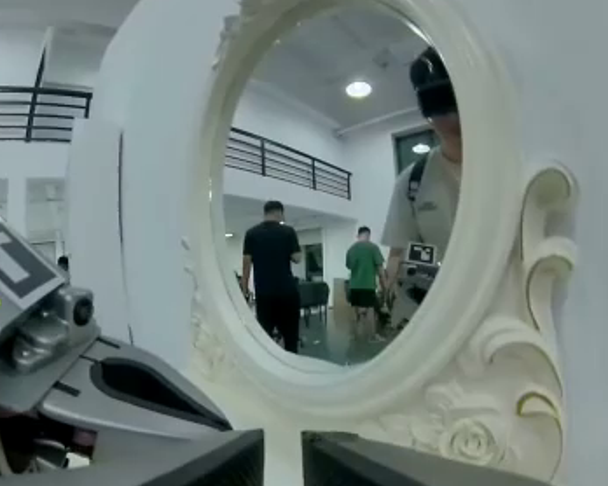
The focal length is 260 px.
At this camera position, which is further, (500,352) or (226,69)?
(226,69)

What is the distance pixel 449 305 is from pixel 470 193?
0.317 ft

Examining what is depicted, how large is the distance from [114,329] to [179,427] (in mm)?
1340

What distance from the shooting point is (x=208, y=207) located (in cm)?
52.8

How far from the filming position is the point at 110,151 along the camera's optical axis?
1142mm

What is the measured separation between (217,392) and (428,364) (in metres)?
0.431

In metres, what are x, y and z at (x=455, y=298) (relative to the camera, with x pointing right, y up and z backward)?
(0.128, -0.042, -0.206)

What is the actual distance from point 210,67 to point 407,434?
0.675 m

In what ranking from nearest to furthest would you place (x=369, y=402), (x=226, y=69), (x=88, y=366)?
(x=88, y=366)
(x=369, y=402)
(x=226, y=69)

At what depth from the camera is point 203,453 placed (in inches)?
2.49

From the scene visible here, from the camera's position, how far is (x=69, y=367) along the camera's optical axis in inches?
3.83

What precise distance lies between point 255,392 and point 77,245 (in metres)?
1.182

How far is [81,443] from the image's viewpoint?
0.255ft

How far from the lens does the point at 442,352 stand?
0.206 m

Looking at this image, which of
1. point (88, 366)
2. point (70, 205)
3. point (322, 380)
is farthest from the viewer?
point (70, 205)

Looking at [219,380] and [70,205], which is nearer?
[219,380]

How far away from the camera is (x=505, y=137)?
18.9 cm

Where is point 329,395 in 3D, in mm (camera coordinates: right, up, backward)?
(33, -179, -278)

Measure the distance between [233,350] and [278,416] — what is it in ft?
0.454

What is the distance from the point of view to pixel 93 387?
9.7 cm

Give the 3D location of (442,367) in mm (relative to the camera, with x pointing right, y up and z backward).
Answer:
(129, -107, -208)

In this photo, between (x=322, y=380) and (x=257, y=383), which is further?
(x=257, y=383)

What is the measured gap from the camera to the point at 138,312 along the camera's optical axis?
979 millimetres
